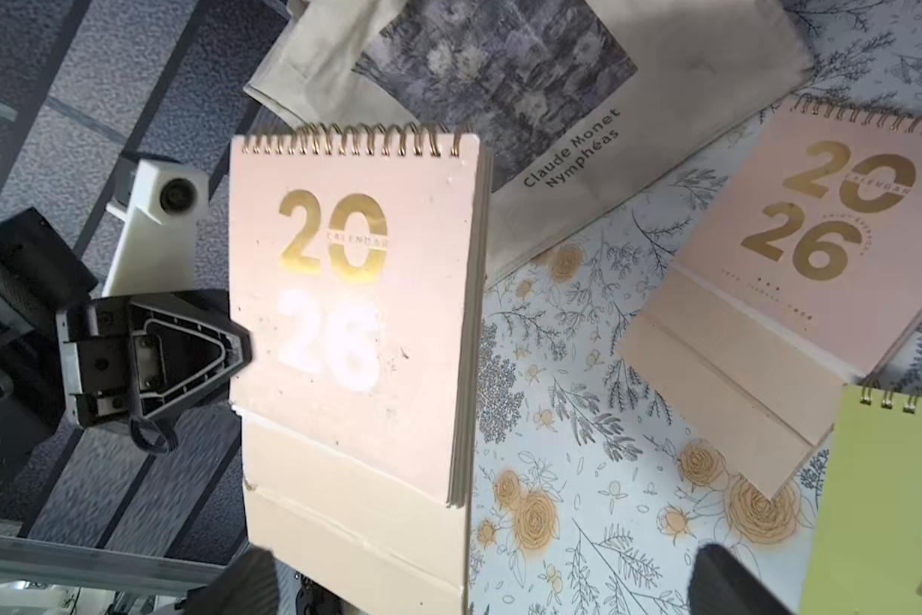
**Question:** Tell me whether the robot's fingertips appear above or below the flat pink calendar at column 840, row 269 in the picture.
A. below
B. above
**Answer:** A

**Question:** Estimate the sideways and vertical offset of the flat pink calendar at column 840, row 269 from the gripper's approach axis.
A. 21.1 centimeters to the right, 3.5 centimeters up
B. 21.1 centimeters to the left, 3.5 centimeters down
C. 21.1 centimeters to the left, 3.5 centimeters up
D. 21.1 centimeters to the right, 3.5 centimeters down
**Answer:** D

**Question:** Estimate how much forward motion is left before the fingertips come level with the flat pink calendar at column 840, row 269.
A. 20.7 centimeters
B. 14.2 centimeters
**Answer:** A

